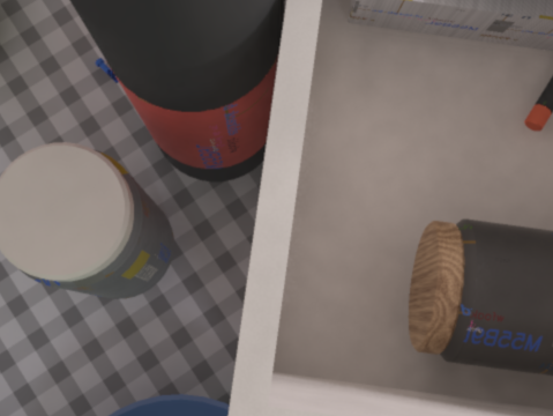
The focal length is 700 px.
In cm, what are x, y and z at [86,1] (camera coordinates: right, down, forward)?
(-6.7, -7.3, 25.1)

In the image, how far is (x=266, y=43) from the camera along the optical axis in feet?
0.980

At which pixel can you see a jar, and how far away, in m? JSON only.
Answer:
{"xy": [547, 303], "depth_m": 0.382}

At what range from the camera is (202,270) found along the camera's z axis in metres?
0.473

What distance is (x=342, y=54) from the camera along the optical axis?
497 mm

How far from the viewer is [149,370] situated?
46.1 cm

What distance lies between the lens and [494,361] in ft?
1.314

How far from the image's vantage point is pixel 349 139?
487mm

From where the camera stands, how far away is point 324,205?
1.571ft

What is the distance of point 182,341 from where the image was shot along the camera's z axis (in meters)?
0.465

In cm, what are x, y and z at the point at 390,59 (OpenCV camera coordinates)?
(8.1, -10.4, 49.7)
